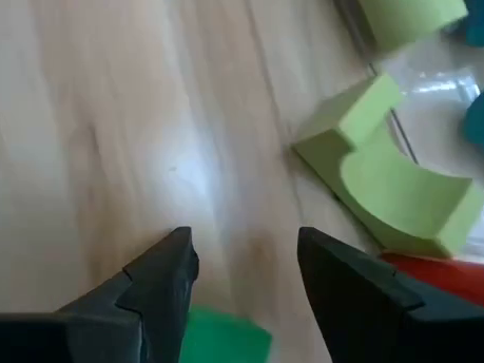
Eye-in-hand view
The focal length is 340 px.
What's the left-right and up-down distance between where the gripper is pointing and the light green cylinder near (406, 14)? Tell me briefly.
Roughly 0.056 meters to the right and 0.069 meters up.
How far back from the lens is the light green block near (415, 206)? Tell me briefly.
0.115 meters, roughly.
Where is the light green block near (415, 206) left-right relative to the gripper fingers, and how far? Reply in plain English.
For the light green block near (415, 206): 0.056 meters to the right.
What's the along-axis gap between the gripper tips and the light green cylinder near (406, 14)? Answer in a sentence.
It's 0.038 meters.
